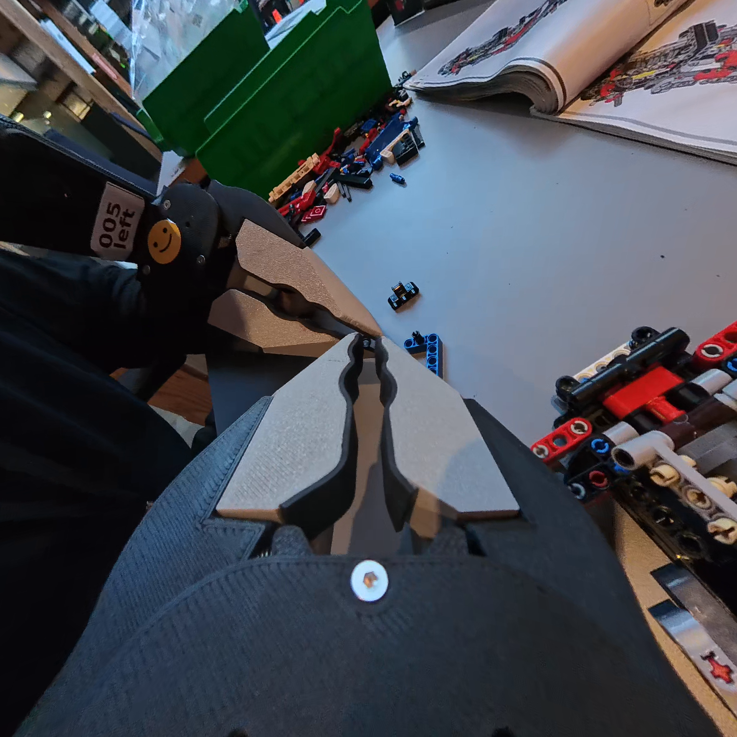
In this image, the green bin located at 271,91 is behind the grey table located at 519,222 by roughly 0.178 m.
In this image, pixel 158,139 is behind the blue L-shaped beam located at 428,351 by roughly 0.503 m.
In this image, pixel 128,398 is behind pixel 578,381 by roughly 0.173 m.
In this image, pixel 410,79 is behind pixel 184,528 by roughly 0.348 m.
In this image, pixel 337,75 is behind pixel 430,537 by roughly 0.326 m.
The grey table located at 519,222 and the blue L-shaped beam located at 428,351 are 0.111 m apart.
